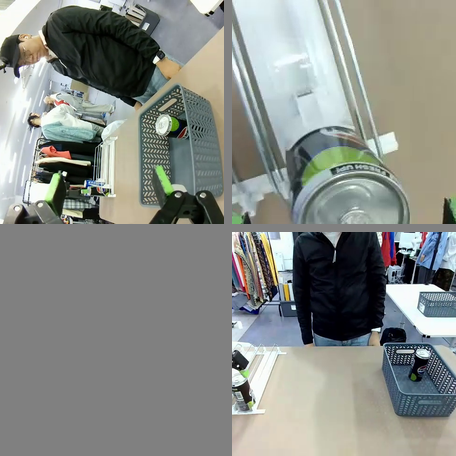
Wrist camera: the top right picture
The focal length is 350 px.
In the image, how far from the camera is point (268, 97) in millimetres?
274

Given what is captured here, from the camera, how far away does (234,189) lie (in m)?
0.28

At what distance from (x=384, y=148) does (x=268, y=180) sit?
0.340 ft

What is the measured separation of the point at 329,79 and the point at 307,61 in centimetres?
2.3

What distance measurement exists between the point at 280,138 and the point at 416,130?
0.12 meters

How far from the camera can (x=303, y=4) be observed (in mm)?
267

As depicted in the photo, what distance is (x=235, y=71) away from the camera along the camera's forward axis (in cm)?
26.9

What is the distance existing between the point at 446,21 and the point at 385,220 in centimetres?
21.0

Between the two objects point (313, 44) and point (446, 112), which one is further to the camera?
point (446, 112)

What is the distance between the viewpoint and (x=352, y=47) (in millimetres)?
286

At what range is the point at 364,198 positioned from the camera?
0.489 ft

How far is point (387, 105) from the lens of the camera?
0.986ft

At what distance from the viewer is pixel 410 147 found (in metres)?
0.31

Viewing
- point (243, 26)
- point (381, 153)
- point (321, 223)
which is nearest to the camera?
point (321, 223)

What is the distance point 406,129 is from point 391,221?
0.16 meters

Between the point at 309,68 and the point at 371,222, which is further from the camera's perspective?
the point at 309,68

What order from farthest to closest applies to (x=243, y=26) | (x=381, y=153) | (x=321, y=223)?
(x=381, y=153), (x=243, y=26), (x=321, y=223)

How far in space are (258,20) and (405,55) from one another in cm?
12.8

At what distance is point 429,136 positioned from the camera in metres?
0.31

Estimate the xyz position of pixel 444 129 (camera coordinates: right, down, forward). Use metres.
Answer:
(0.094, 0.016, 0.315)

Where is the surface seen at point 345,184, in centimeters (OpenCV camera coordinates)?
(0.0, 3.1, 14.7)

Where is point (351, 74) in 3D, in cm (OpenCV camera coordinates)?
(0.6, -3.1, 28.8)

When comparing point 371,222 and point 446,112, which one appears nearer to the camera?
point 371,222
